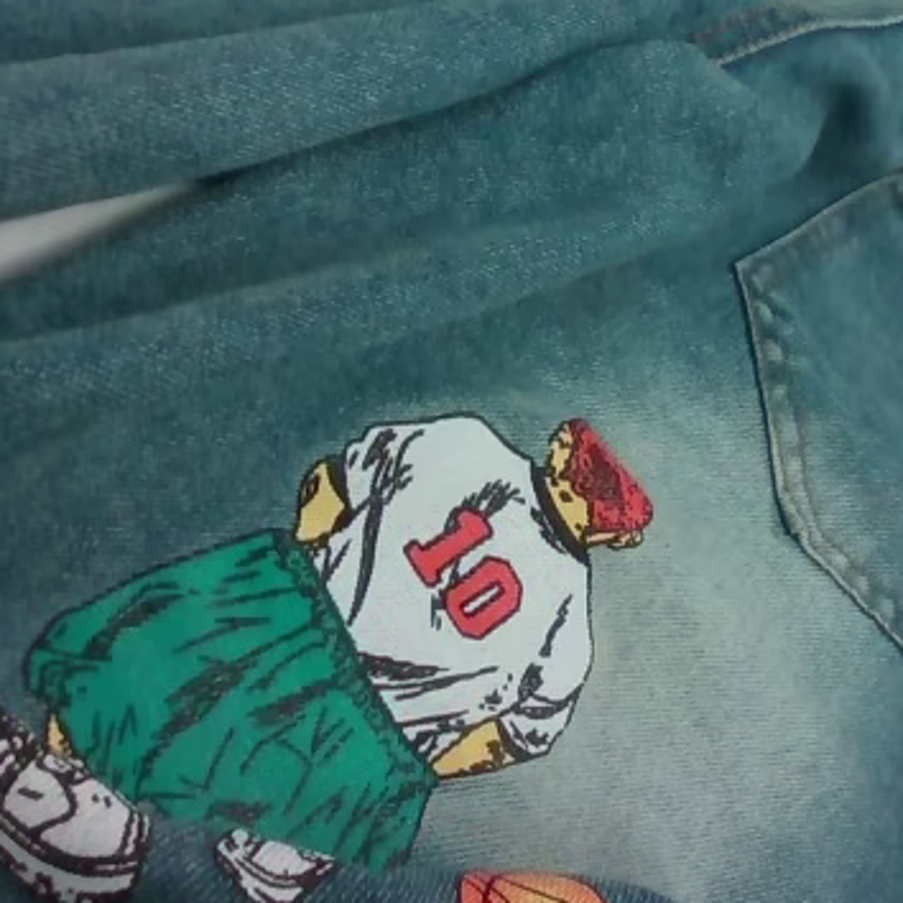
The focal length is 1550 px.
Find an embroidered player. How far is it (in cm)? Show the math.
Position in the image: (279, 687)
Edges: (235, 542), (414, 837)
Size in pixels = √((414 - 235)² + (837 - 542)²) = 345 px
Actual size ≈ 5.0 cm
Depth = focal length × actual size / size in pixels = 1550 × 5.0 / 345 = 22.5 cm
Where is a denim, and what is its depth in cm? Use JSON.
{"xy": [710, 121], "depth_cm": 30.0}
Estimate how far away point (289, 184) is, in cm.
24.9
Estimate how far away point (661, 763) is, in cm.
26.7
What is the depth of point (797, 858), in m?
0.279
